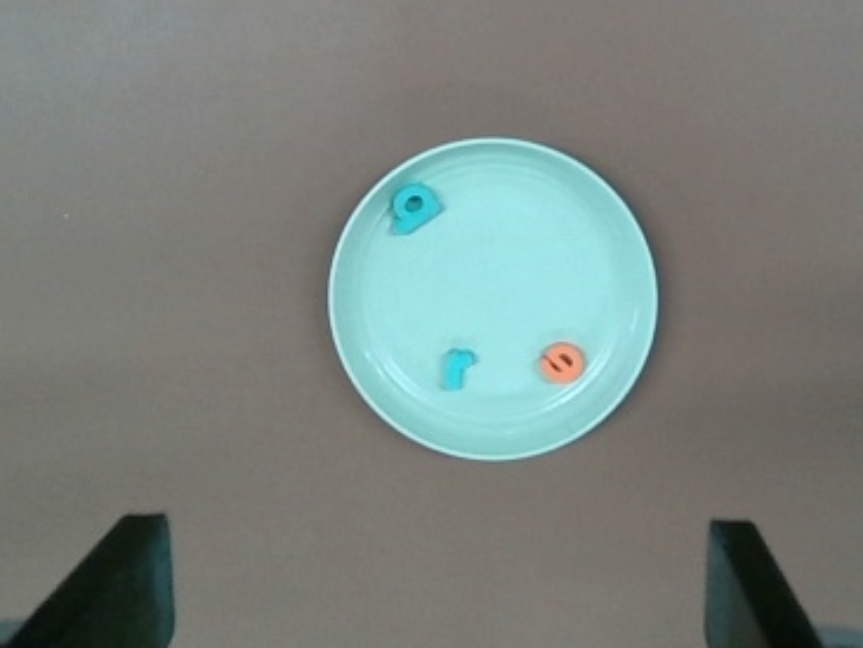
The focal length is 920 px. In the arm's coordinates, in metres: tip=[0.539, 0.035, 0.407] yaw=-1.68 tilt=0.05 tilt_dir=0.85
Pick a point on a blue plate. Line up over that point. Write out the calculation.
Blue plate: pixel (489, 253)
Going straight down, the gripper lands at: (509, 246)
Error right in the image ≈ -0.014 m
Error up in the image ≈ -0.005 m
Image right, in the arm's axes = (cos(yaw), sin(yaw)) = (cos(-1.68), sin(-1.68)) = (-0.109, -0.994)
Image up, in the arm's axes = (-sin(yaw), cos(yaw)) = (0.994, -0.109)
Move = error right × image right + error up × image up = -0.014 × (-0.109, -0.994) + (-0.005) × (0.994, -0.109) = (-0.003, 0.014) m
Target = tip + move = (0.539, 0.035) + (-0.003, 0.014) = (0.536, 0.049) m
Length of the move = √((-0.003)² + 0.014²) = 0.014 m
Already lined up (within 0.02 m)? 0.014 < 0.02, so yes
